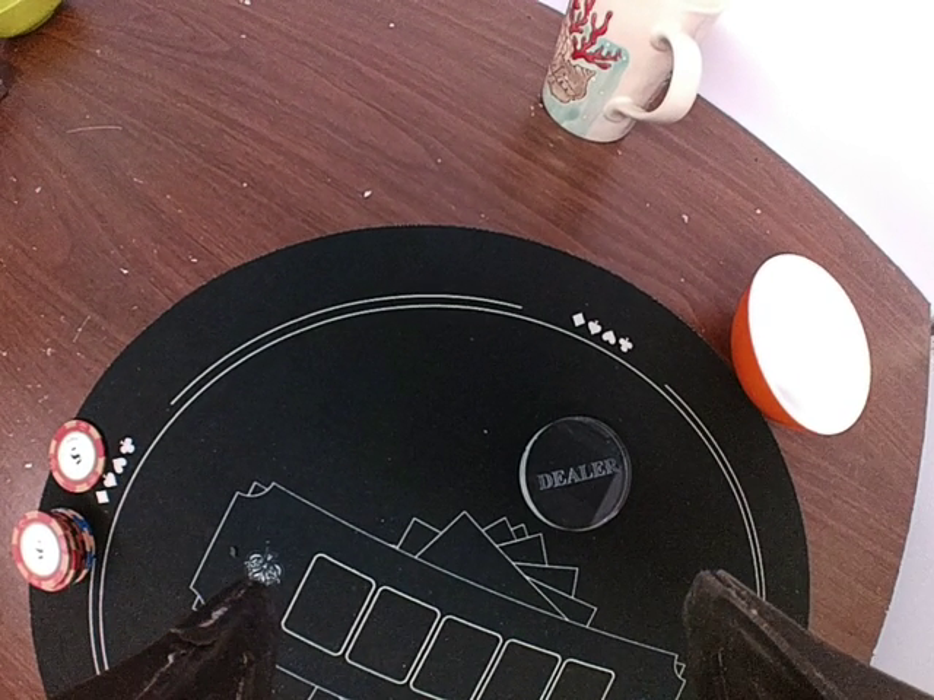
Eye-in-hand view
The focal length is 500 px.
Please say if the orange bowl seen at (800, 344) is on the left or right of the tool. Right!
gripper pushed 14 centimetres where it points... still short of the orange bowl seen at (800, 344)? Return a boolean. true
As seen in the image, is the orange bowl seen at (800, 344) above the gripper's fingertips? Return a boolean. True
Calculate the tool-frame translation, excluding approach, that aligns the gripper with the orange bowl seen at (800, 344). Right 21.7 centimetres / down 2.4 centimetres
